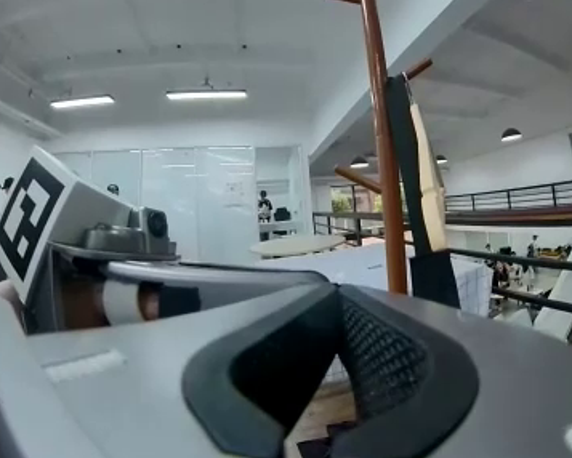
**Is the spot at (124, 122) nearer the camera than the rack seen at (375, 100), or is it the reverse?**
rack seen at (375, 100)

**depth of the spot at (390, 60)
In meters, please. Round it. Leave out the unit.**
1.4

**What is the distance between the camera and the spot at (237, 140)? In meters, please. Round it. Leave out the unit.**
4.4

**Roughly how far is the rack seen at (375, 100) from the spot at (237, 140) in the actual scene? In meters, please. Round it. Leave out the unit.**
4.4

**which one closer to camera, the spot at (164, 109) or the spot at (311, 50)?**
spot at (311, 50)

**Where along the depth axis is the spot at (239, 199), counting from the camera? In meters, please. Round it. Leave out the unit.**
4.5

